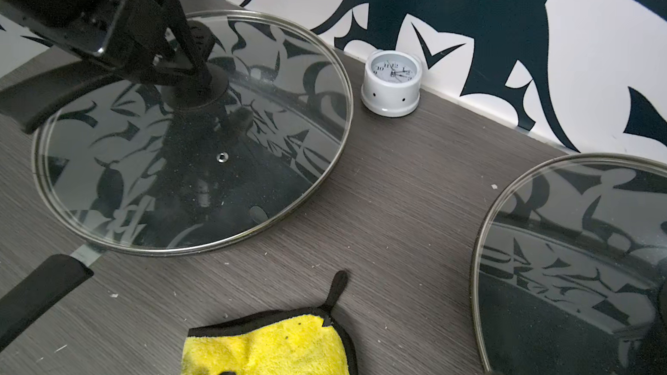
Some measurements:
1. Would the pot lid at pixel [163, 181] survive a crop that discards the left half of the image?
no
2. If the right half of the photo were blacked out, could you still see the pot lid?
yes
